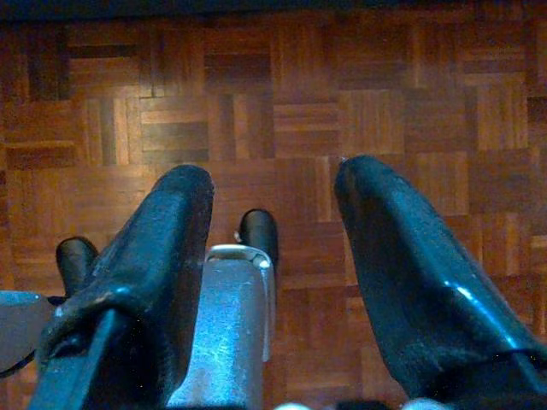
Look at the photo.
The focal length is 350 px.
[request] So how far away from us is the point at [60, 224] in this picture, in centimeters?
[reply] ~66.5 centimeters
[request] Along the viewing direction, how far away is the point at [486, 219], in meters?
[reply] ~0.698 meters
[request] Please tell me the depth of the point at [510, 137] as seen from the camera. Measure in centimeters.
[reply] ~69.3 centimeters
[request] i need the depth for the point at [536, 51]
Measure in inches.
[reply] ~27.1 inches
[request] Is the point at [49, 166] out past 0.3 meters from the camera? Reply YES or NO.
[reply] YES
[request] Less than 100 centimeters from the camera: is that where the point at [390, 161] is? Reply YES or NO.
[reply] YES
